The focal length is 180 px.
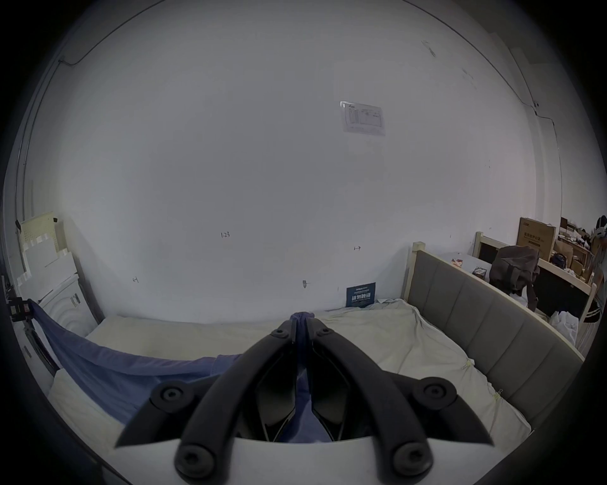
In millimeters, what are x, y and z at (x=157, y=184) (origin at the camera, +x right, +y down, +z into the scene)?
(-670, -270, 621)

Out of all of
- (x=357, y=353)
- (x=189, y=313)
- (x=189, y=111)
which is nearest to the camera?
(x=357, y=353)

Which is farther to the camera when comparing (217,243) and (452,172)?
(452,172)

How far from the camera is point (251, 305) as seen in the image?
0.857m

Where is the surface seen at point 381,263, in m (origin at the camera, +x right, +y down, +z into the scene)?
(0.420, 0.111, 0.914)

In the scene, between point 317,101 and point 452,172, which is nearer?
point 317,101

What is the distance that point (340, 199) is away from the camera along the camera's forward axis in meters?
0.785

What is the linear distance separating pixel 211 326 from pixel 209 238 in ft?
1.554

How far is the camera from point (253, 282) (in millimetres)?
825

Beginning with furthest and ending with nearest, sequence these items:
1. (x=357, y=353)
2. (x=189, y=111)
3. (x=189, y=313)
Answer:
(x=189, y=313), (x=189, y=111), (x=357, y=353)

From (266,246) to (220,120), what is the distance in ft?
1.974

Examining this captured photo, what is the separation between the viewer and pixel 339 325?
0.773 meters

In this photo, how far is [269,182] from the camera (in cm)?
71.7

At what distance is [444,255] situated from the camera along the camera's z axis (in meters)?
0.939

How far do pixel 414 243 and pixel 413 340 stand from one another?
502 mm

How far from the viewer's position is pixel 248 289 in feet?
2.724

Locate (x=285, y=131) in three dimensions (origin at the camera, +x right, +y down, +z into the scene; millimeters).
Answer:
(-75, -472, 666)

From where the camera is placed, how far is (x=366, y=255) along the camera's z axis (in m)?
0.886

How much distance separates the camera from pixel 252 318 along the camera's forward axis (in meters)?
0.875

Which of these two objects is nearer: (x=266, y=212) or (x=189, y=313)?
(x=266, y=212)

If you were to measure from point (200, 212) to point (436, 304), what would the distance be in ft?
3.729

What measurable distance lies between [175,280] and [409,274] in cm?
125.1

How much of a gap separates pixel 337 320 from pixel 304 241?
0.414m
